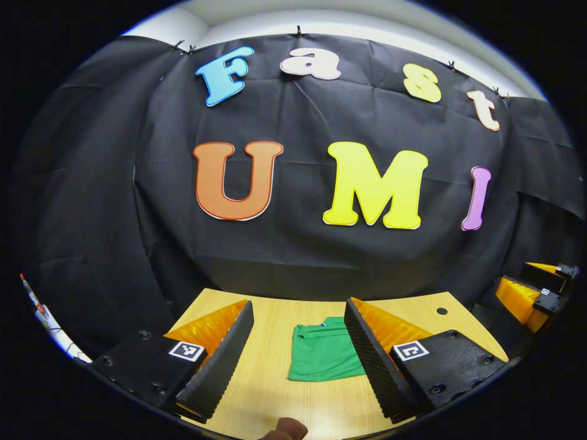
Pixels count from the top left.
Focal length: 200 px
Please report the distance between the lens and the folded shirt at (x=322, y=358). 15.4 in.
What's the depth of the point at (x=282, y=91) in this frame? 20.6 in.
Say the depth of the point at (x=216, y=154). 22.2 in.
